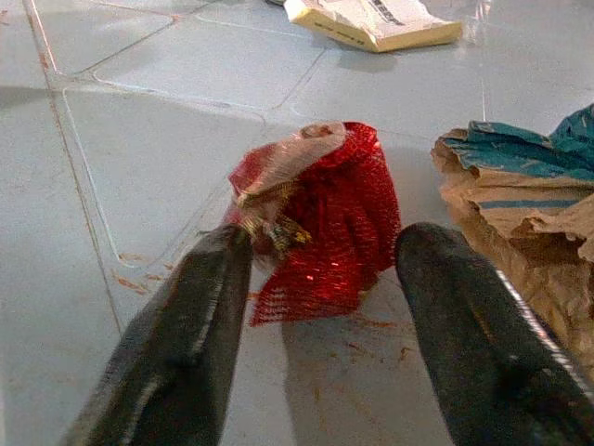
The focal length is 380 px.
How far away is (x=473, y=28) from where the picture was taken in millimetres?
346

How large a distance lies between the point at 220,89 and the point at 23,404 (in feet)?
0.558

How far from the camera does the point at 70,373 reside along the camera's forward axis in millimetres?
92

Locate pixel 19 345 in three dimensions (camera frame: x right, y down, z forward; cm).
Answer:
(-7.0, 3.1, 9.5)

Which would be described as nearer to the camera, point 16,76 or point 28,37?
point 16,76

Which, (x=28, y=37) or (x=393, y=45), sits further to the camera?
(x=393, y=45)

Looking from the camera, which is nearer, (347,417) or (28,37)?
(347,417)

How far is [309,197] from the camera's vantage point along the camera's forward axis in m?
0.117

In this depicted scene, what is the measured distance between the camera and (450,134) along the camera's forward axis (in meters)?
0.150

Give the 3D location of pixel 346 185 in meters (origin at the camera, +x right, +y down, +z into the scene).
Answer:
(0.016, -0.011, 0.118)

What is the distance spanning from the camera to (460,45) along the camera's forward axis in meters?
0.306

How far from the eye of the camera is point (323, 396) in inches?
3.74

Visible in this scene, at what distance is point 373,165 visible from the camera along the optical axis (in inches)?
4.65

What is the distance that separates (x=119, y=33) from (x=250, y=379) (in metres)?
0.248

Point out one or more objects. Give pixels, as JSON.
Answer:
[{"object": "red mesh net bag", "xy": [319, 218]}]

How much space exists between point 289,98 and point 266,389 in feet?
0.530

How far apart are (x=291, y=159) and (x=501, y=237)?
6.7 cm

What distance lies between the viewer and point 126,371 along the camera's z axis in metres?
0.061
